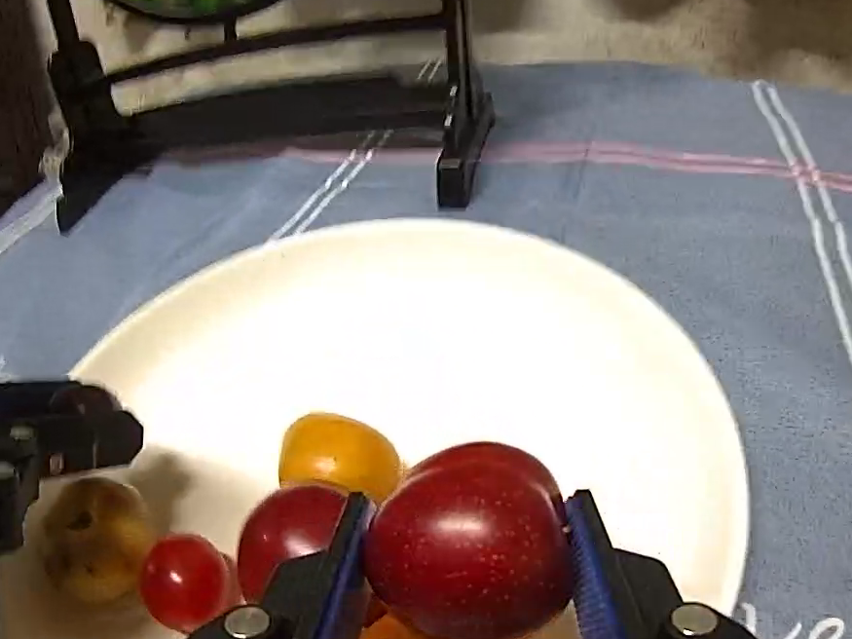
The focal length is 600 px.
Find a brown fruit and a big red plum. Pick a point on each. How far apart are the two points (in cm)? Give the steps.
Brown fruit: pixel (92, 540), depth ≈ 15.4 cm
Big red plum: pixel (472, 545), depth ≈ 9.1 cm
Gap across the image ≈ 12.2 cm
Depth gap = 15.4 - 9.1 = 6.3 cm
Distance = sqrt(gap across the image^2 + depth gap^2) = sqrt(12.2^2 + 6.3^2) = 13.7 cm
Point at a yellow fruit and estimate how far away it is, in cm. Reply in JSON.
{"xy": [341, 457], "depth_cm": 16.7}
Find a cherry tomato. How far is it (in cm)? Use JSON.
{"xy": [185, 579], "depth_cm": 15.0}
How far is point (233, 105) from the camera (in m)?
0.406
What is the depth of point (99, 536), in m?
0.155
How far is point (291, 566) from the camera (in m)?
0.091
